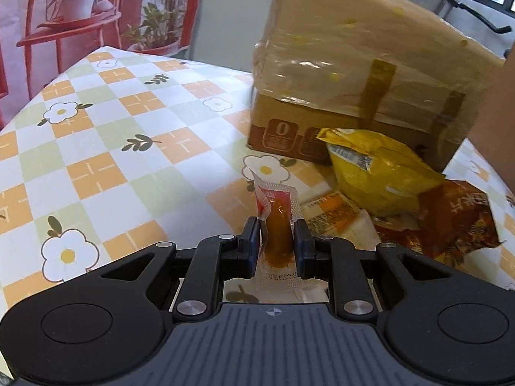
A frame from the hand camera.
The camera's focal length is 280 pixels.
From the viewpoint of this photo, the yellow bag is 0.243 metres away.
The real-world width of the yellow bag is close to 0.073 metres.
